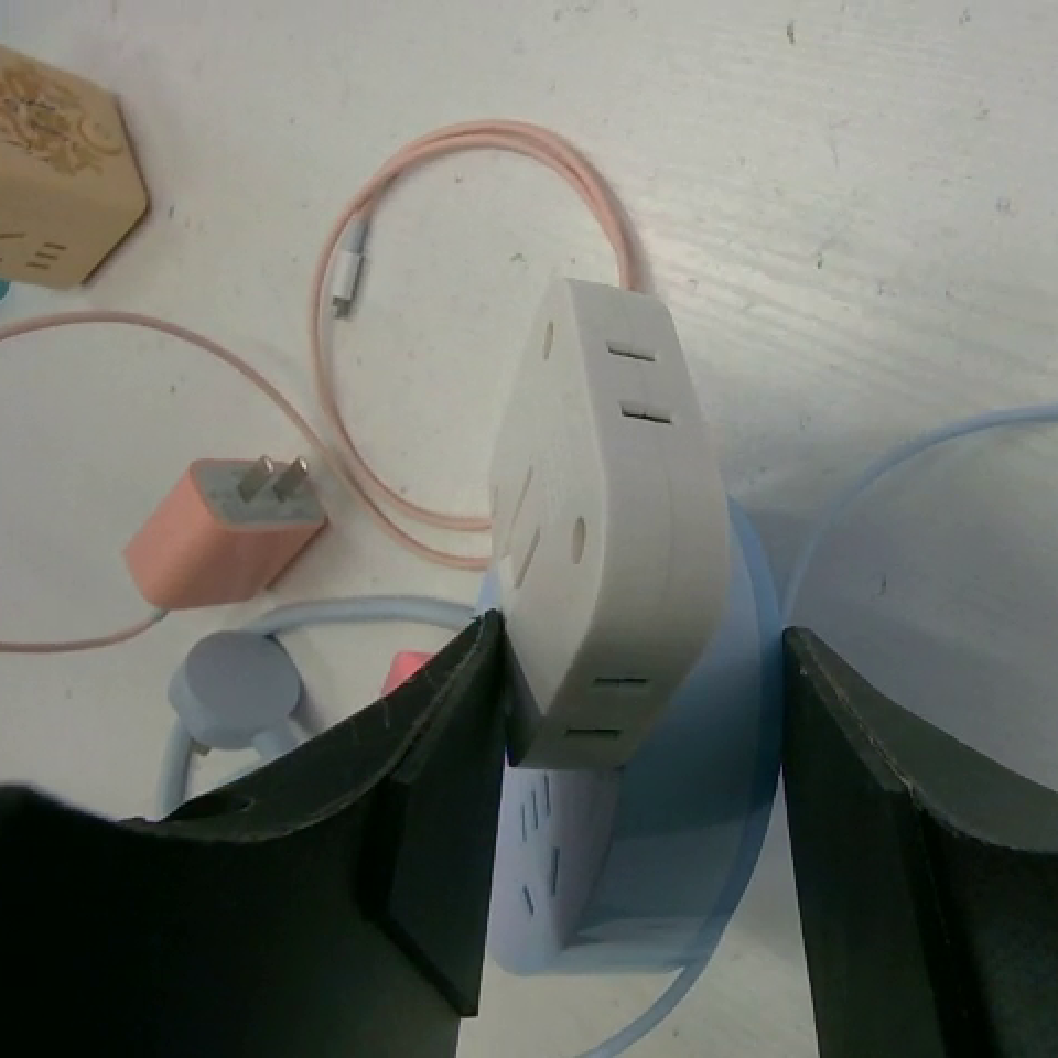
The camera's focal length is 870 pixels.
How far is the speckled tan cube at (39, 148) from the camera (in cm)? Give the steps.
Real span: about 7.4 cm
Edge pixels: (39, 62), (39, 283)
Span in pixels = 283 - 62 = 221 px
Distance from the camera = focal length * real span / span in pixels = 870 * 7.4 / 221 = 29.1 cm
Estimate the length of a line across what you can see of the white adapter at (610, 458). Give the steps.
Real span: about 6.7 cm
Edge pixels: (610, 287), (610, 765)
Span in pixels = 765 - 287 = 478 px
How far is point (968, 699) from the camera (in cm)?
19.0
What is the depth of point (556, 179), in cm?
23.2
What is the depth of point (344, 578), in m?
0.278
